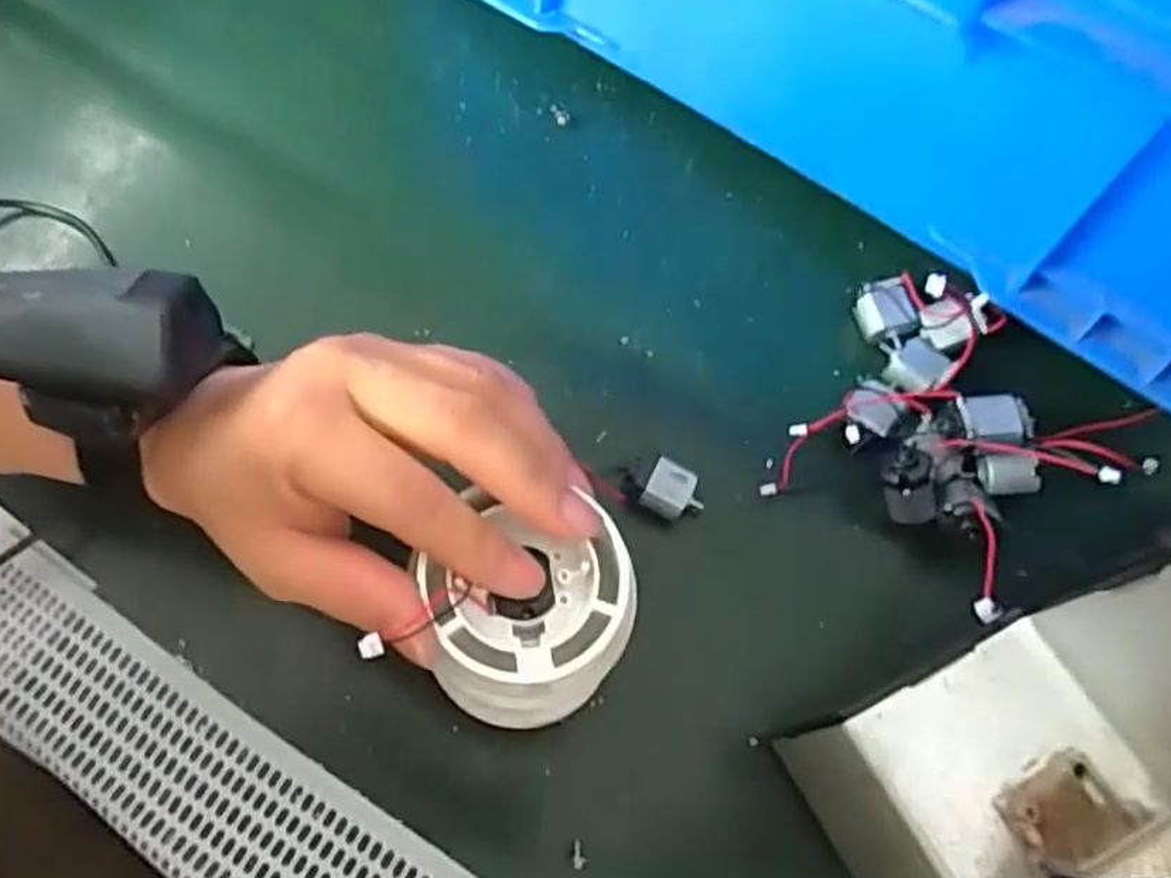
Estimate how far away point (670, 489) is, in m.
0.296
